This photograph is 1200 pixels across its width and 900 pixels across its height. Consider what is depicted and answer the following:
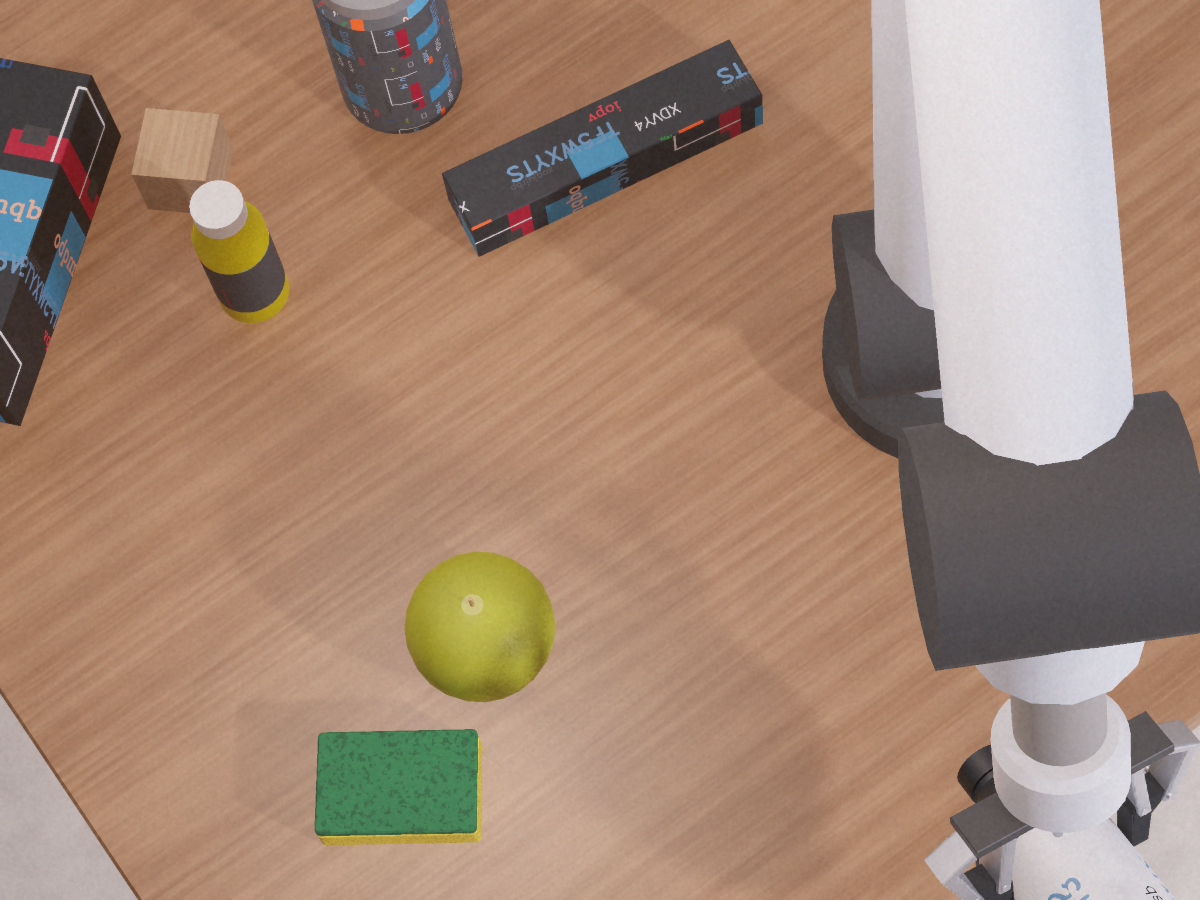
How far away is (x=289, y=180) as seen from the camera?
1.625 m

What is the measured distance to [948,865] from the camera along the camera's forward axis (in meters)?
1.253

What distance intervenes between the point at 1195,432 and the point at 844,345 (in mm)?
205

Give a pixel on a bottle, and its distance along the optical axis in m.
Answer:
[237, 253], 1.514 m

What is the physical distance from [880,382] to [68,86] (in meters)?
0.509

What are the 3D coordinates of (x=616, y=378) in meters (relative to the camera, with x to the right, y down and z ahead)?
(0.010, -0.041, 1.562)

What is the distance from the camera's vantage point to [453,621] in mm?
1435

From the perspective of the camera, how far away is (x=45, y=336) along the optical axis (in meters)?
1.585

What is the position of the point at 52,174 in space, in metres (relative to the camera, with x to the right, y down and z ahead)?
(-0.315, -0.158, 1.551)

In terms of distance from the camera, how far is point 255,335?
1.588 meters

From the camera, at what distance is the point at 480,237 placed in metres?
1.576

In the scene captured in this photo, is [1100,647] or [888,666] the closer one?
[1100,647]

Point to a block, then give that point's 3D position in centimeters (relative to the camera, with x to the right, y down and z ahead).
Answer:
[179, 157], at (-24.7, -17.2, 158.5)

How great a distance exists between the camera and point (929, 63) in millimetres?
1077

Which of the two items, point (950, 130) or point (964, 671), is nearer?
point (950, 130)

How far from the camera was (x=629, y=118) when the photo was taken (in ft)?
5.195

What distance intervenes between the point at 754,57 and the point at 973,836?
575mm

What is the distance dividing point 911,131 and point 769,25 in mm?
353

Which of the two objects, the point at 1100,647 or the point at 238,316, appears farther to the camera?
the point at 238,316
